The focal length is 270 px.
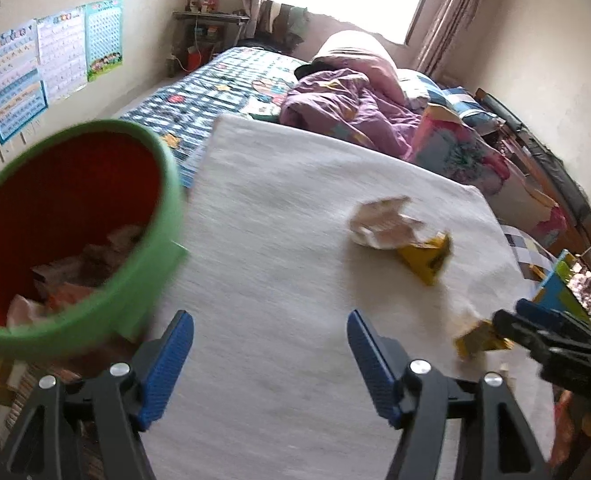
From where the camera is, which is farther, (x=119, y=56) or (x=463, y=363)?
(x=119, y=56)

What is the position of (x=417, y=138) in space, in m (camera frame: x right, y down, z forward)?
(0.447, -0.362, 0.865)

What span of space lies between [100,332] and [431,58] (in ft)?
9.981

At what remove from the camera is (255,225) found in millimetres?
257

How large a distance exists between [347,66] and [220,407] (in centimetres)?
165.4

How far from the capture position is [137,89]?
1.809 metres

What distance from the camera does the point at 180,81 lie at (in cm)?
112.9

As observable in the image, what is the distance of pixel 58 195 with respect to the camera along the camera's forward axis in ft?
0.749

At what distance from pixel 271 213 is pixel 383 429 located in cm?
22.4

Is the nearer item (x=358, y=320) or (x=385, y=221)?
(x=358, y=320)

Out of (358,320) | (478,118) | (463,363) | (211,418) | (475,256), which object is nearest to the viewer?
(358,320)

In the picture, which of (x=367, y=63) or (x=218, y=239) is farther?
(x=367, y=63)

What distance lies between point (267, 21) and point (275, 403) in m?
2.971

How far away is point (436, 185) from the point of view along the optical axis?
1.404ft

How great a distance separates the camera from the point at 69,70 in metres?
0.958

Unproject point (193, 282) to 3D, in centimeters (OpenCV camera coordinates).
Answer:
(-8.0, 3.4, 20.2)

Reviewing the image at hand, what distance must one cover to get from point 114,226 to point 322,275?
0.246m

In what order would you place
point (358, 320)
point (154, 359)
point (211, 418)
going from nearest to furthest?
1. point (154, 359)
2. point (358, 320)
3. point (211, 418)

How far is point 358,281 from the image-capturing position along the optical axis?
251mm

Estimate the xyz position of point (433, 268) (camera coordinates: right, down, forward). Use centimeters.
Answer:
(15.0, 3.0, 26.6)

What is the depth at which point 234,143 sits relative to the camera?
32.8 centimetres

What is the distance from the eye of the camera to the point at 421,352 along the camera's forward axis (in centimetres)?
22.2

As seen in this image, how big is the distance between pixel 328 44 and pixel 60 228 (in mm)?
1940
